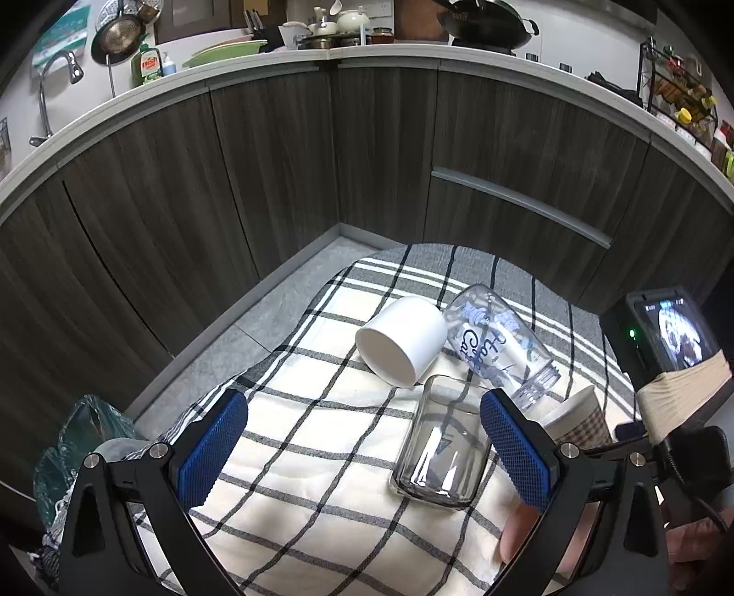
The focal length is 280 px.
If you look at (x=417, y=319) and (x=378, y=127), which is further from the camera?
(x=378, y=127)

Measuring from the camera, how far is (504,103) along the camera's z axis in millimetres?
505

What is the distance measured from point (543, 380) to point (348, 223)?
1063 mm

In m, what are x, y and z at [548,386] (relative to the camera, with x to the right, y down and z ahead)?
(0.158, 0.064, 0.197)

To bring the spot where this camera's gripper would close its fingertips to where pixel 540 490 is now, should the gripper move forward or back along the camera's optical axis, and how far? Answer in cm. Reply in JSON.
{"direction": "back", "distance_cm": 7.5}

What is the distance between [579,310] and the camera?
314 mm

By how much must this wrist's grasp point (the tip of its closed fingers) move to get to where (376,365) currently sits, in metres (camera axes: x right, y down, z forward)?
(0.012, 0.016, 0.128)

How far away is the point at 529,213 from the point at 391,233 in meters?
0.529

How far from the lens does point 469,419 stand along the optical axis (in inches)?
7.48

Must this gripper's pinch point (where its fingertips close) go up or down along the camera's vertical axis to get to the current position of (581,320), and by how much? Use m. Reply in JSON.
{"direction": "up", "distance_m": 0.022}

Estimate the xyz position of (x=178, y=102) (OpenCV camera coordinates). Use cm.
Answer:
(-41.8, -46.9, 39.7)

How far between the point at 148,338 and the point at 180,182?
42.7 centimetres

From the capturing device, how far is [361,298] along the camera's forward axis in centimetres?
33.7

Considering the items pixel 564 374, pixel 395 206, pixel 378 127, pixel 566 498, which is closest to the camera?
pixel 566 498

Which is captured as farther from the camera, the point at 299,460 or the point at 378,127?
the point at 378,127

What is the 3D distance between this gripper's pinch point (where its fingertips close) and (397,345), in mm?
92

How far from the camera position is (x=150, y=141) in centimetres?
39.7

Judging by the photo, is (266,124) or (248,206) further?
(248,206)

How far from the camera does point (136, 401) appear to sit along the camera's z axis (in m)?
0.628

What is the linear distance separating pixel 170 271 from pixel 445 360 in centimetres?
69.7

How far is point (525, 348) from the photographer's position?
0.688 feet

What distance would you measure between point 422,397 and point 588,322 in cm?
28.4

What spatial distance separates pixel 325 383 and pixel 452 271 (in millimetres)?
224

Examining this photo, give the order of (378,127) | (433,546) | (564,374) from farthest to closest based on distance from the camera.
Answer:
(378,127) > (564,374) > (433,546)

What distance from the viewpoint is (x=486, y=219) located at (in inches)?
30.48

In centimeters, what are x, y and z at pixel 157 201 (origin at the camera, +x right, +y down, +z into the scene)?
(-48.4, -25.7, 49.5)

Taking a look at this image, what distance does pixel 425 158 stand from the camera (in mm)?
761
